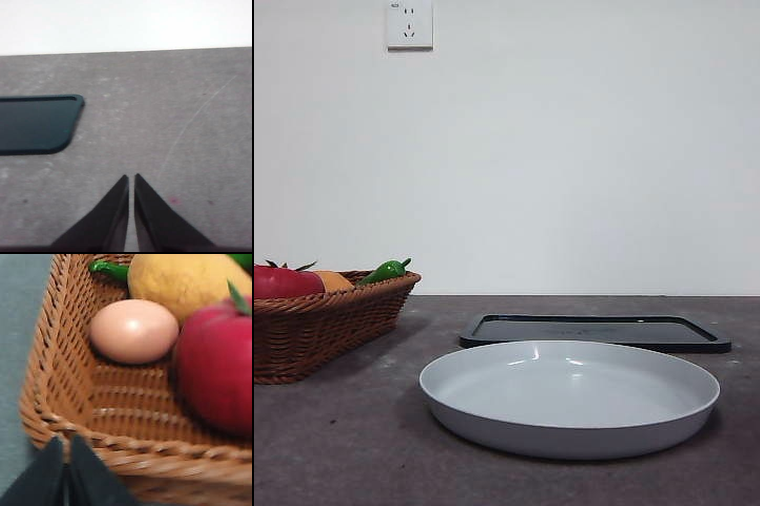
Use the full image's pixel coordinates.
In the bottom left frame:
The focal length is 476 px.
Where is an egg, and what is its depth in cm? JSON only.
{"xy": [134, 330], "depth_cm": 30.5}
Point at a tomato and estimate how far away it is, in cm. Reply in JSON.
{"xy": [250, 367], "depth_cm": 23.6}
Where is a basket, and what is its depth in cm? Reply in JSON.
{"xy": [70, 398], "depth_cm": 26.5}
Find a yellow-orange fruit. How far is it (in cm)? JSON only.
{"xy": [188, 277], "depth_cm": 33.0}
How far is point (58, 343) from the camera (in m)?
0.266
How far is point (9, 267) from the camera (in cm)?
47.2
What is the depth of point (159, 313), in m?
0.313
